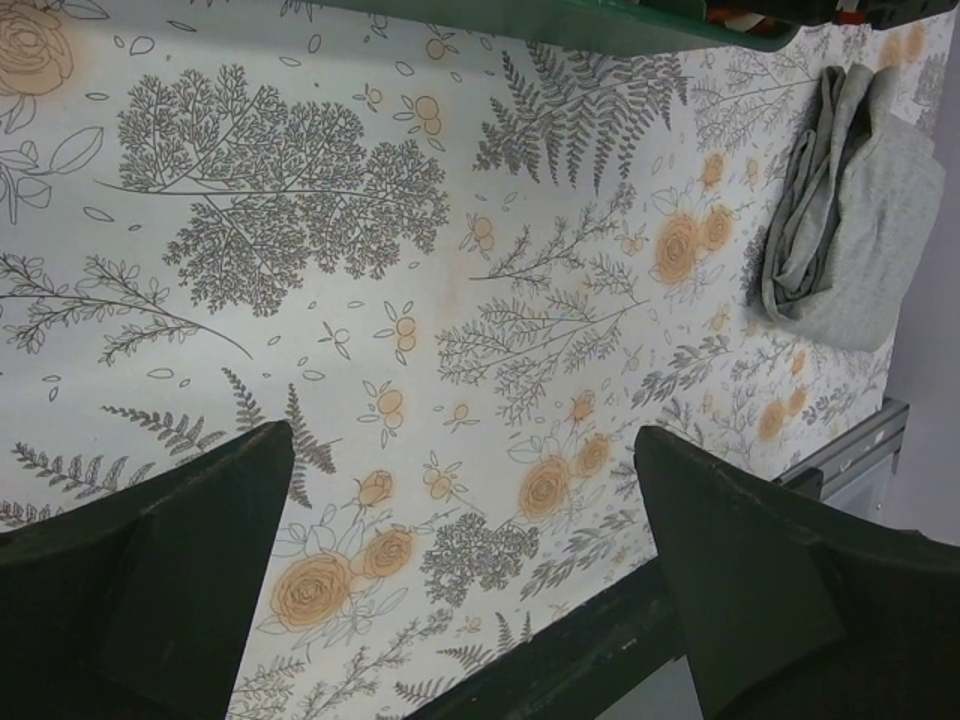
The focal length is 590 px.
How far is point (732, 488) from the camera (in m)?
0.098
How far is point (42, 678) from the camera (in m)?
0.066
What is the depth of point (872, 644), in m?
0.062
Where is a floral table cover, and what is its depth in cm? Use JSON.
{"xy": [455, 251], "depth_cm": 27.9}
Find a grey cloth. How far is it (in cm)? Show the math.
Location: (855, 216)
Edges: (816, 340), (899, 70)
Span in pixels = sqrt((899 - 816)^2 + (340 - 70)^2) = 282 px
Physical span ≈ 19.6 cm
Depth = focal length * physical span / span in pixels = 590 * 19.6 / 282 = 41.0 cm
